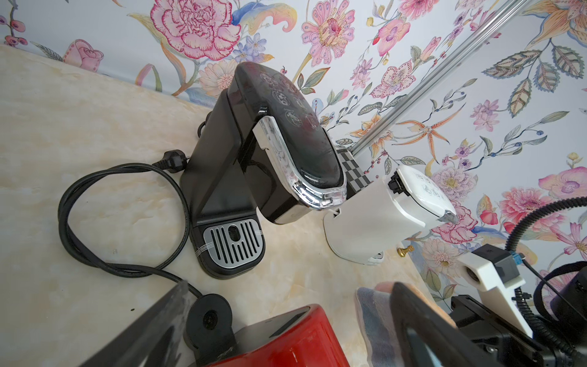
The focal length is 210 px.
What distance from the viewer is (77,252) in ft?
0.762

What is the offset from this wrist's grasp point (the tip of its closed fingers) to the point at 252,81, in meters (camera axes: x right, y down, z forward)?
(-0.043, -0.153, 0.136)

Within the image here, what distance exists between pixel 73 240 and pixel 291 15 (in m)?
0.525

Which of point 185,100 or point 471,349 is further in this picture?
point 185,100

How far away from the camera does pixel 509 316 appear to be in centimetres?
23.6

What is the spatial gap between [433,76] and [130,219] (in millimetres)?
979

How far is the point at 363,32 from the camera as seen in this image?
54.6 centimetres

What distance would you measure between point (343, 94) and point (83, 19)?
2.101 ft

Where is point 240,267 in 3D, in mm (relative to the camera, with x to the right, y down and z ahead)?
(-79, 130, 324)

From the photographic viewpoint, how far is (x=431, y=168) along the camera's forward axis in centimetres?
76.3

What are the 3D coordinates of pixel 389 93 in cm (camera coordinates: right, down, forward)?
(37.1, -30.1, 77.4)

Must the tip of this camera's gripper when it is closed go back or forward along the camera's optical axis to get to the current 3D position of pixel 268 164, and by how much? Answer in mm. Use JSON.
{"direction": "forward", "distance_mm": 123}

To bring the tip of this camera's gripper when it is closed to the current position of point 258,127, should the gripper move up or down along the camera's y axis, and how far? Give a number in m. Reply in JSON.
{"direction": "up", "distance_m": 0.100}

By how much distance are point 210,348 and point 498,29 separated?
42.09 inches

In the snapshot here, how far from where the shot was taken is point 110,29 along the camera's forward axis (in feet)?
1.223

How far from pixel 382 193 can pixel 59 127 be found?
21.84 inches

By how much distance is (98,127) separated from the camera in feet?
1.107

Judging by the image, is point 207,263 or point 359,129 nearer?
point 207,263

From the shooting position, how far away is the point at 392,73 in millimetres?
701

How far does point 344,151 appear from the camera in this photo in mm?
807

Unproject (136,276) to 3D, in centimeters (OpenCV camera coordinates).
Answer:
(-19.3, 11.4, 25.7)

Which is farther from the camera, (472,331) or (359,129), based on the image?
(359,129)

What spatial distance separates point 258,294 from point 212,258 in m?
0.098

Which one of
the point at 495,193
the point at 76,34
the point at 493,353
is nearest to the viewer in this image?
the point at 493,353

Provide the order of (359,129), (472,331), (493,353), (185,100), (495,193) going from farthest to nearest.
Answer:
(359,129), (495,193), (185,100), (472,331), (493,353)

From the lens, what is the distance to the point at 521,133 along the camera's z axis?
0.599 metres

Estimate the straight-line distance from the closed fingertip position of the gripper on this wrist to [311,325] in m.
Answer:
0.075
